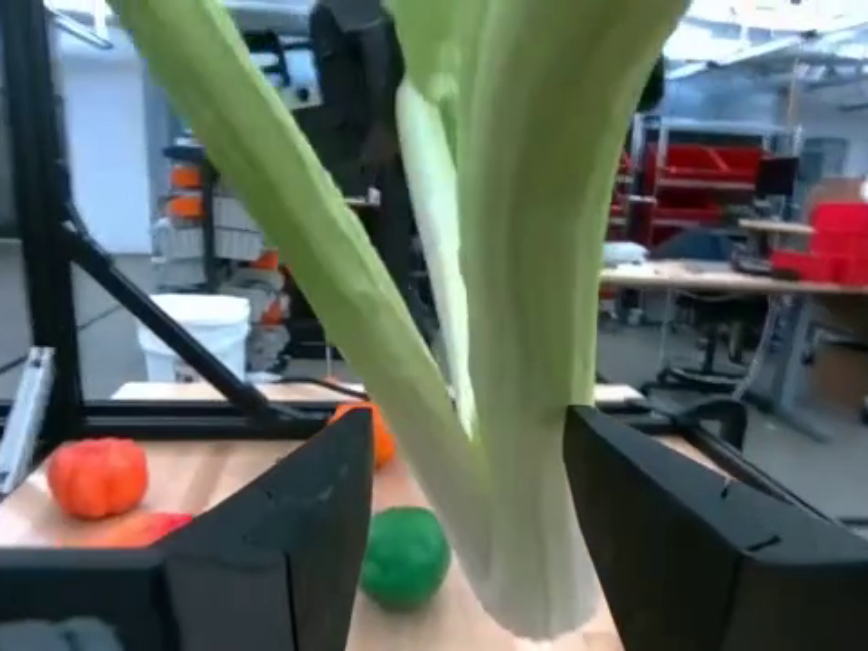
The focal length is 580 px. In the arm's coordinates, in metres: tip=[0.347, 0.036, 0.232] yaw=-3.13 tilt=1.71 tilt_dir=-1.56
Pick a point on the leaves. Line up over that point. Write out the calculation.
Leaves: at (500, 254)
Where the gripper would land: (467, 427)
Gap right in the picture ≈ 0.005 m
Gap up in the picture ≈ 0.006 m
Picture right, in the arm's axes = (cos(yaw), sin(yaw)) = (cos(-3.13), sin(-3.13)) = (-1.000, -0.012)
Picture up, in the arm's axes = (-sin(yaw), cos(yaw)) = (0.012, -1.000)
Move = gap right × picture right + gap up × picture up = 0.005 × (-1.000, -0.012) + 0.006 × (0.012, -1.000) = (-0.005, -0.006) m
New position = tip + move = (0.347, 0.036) + (-0.005, -0.006) = (0.342, 0.030) m
Distance to move = √((-0.005)² + (-0.006)²) = 0.008 m
Lined up before the move (within 0.02 m)? 0.008 < 0.02, so yes
